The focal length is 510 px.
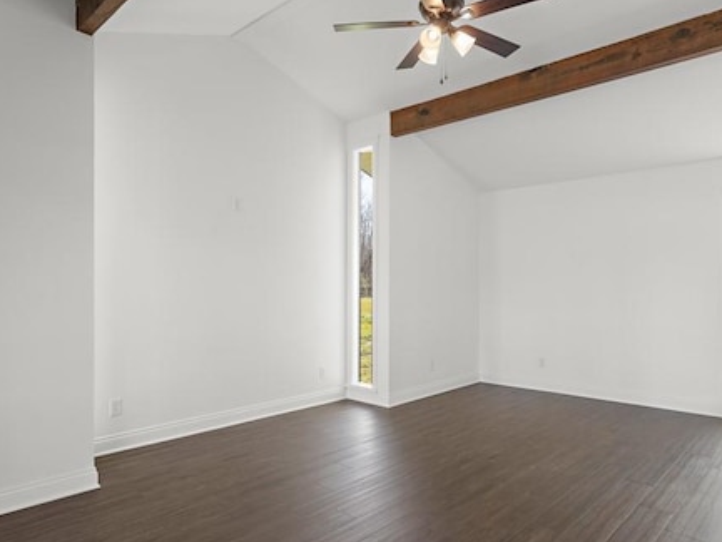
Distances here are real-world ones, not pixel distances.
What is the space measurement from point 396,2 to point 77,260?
9.47ft

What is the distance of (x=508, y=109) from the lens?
5001mm

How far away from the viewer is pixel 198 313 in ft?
14.5

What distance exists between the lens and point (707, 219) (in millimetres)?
5079

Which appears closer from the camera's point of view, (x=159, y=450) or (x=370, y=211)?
(x=159, y=450)

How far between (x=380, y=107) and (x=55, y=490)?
4.35m

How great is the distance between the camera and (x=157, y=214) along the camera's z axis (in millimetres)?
4202

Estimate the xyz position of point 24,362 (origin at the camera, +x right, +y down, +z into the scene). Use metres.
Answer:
(-1.99, 0.54, 3.02)

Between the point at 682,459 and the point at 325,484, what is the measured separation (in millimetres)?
2660

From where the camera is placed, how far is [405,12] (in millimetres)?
3996

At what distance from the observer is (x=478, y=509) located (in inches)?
114

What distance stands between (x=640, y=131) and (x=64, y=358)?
16.7 ft

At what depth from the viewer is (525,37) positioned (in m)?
4.04

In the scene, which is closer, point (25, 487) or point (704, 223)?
point (25, 487)

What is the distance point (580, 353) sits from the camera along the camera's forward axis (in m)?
5.88

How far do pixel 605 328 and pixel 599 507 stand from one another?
3.23m

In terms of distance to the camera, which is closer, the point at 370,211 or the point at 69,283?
the point at 69,283

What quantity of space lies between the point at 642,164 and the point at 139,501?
5481mm

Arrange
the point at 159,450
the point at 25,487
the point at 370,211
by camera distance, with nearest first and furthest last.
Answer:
1. the point at 25,487
2. the point at 159,450
3. the point at 370,211

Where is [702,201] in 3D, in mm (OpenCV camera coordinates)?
(3398, -683, 5121)

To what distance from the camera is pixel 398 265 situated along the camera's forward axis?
550 cm

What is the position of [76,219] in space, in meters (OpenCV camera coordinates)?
(-1.78, -0.31, 3.24)

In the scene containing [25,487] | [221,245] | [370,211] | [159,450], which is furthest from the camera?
[370,211]
